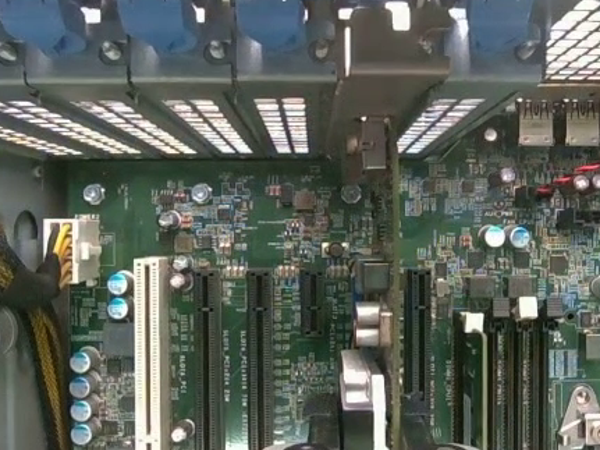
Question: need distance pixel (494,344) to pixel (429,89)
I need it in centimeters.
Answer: 13.0 cm

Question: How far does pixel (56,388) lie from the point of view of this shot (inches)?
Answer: 8.1 in

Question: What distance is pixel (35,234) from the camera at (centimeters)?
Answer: 20.7 cm

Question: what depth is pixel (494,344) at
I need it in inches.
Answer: 8.2 in

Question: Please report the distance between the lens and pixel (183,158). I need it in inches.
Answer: 8.4 in

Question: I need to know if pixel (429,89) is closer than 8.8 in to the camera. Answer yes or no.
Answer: Yes

